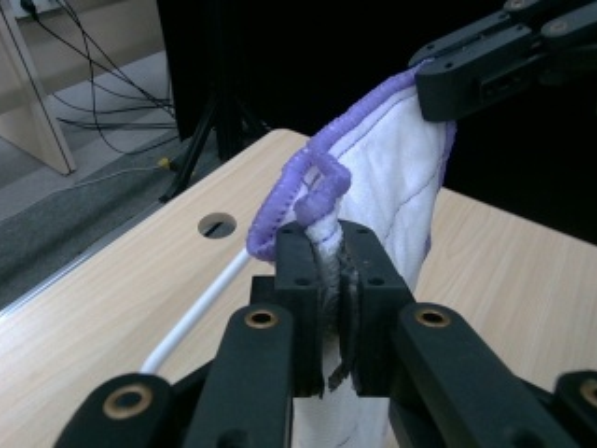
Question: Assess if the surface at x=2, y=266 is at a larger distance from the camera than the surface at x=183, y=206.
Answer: yep

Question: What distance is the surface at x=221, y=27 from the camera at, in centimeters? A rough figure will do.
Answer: Close to 129 cm.

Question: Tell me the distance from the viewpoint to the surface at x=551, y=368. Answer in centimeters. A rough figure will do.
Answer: Looks like 39 cm.

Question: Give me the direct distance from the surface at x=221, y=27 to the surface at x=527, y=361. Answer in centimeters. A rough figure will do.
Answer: Roughly 126 cm in a straight line.

